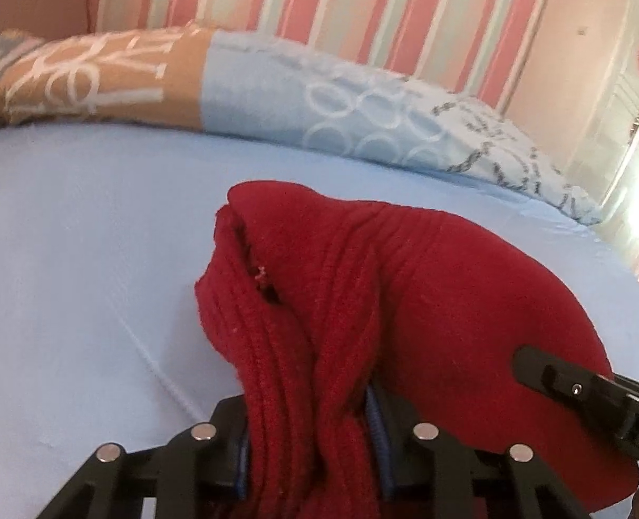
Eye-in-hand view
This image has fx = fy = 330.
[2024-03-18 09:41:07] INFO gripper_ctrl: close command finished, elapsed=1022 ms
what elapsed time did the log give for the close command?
the log gives an elapsed time of 1022 ms.
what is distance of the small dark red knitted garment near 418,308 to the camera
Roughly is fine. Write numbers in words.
Five inches
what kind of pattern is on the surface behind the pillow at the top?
it has stripes in red, pink, pale green and cream tones.
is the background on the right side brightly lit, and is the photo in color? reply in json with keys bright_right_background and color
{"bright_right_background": true, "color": true}
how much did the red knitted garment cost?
can't tell from the photo
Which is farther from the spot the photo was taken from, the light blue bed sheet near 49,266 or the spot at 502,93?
The spot at 502,93
